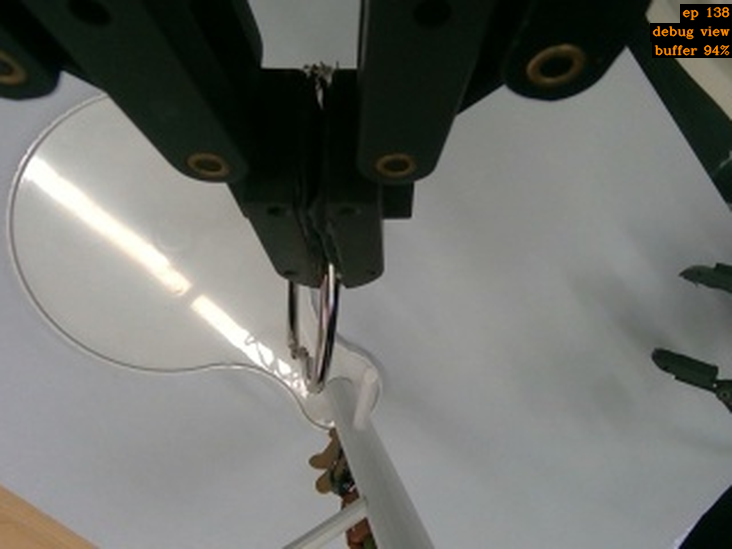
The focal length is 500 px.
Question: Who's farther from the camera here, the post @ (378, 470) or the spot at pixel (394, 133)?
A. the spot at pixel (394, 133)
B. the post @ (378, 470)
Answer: B.

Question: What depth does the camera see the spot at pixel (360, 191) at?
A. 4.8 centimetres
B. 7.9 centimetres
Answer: B.

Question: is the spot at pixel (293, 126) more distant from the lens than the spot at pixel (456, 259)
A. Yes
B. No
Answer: B.

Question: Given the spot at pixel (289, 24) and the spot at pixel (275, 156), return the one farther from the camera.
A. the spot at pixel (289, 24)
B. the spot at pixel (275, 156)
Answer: A.

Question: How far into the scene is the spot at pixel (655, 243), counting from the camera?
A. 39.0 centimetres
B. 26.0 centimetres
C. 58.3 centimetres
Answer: A.

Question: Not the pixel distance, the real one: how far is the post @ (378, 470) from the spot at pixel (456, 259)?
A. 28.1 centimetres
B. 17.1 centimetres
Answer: B.

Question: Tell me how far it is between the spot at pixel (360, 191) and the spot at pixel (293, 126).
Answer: 1.6 centimetres

